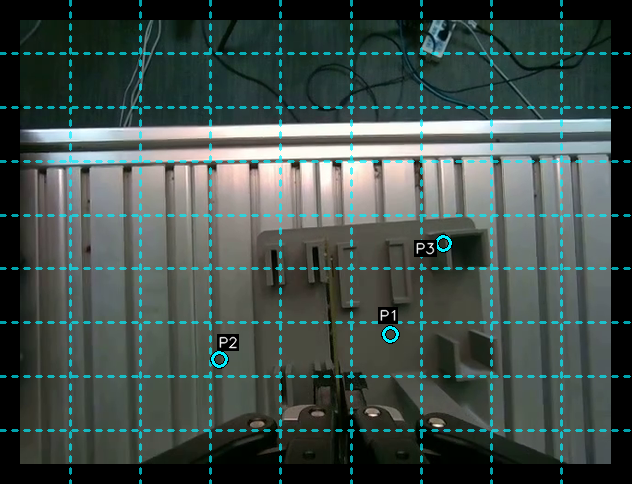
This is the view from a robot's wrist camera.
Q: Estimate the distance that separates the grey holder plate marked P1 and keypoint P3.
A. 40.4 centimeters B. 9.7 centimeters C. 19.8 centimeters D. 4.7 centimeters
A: B
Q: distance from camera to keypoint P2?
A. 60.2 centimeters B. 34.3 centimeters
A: B
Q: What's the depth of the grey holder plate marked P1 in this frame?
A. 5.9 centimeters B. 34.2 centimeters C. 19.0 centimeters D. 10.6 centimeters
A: B
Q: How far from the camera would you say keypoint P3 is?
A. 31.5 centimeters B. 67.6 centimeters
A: A
